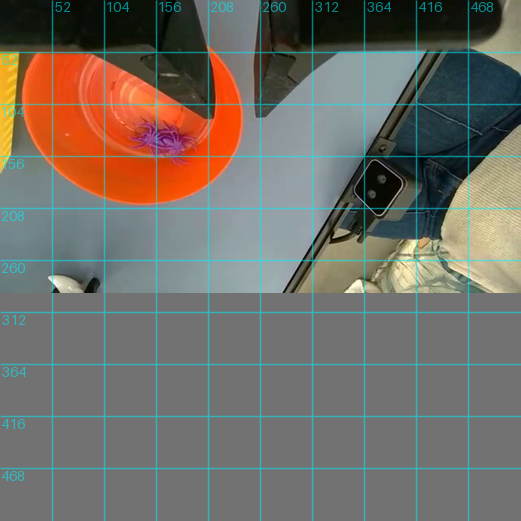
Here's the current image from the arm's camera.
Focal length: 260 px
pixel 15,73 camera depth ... 16.0 centimetres
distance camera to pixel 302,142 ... 24.3 centimetres
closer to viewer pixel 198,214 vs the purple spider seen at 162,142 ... the purple spider seen at 162,142
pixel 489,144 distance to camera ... 42.2 centimetres
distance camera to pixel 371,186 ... 24.9 centimetres
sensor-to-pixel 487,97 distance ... 40.2 centimetres
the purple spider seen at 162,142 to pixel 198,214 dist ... 8.7 centimetres
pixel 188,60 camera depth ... 7.6 centimetres
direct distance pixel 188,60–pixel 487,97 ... 49.4 centimetres
